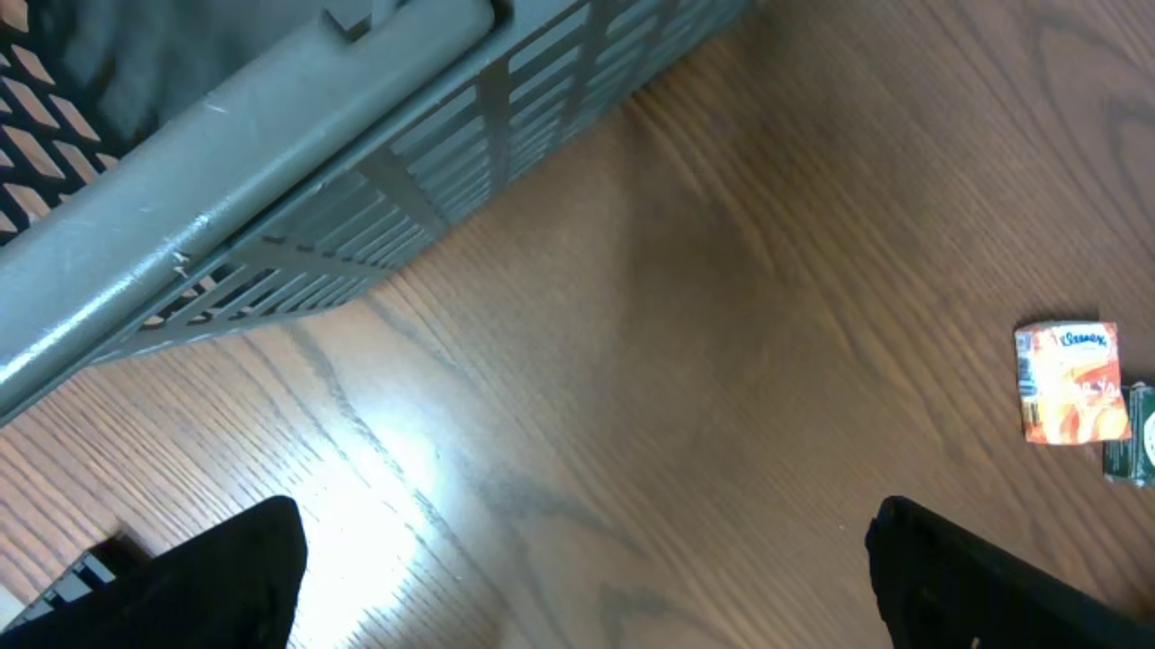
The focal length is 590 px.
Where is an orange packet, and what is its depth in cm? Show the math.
Position in the image: (1069, 350)
Edge pixels: (1066, 324), (1078, 442)
Apparent span = sqrt((1078 - 1066)^2 + (442 - 324)^2) = 119 px
Real span ≈ 7.3 cm
Depth = focal length * real span / apparent span = 590 * 7.3 / 119 = 36.2 cm
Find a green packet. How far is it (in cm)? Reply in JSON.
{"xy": [1128, 457], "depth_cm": 37.0}
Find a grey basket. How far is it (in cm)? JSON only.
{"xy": [338, 154], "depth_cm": 12.4}
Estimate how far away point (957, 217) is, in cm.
38.1
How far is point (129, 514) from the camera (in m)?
0.33
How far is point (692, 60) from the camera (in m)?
0.37
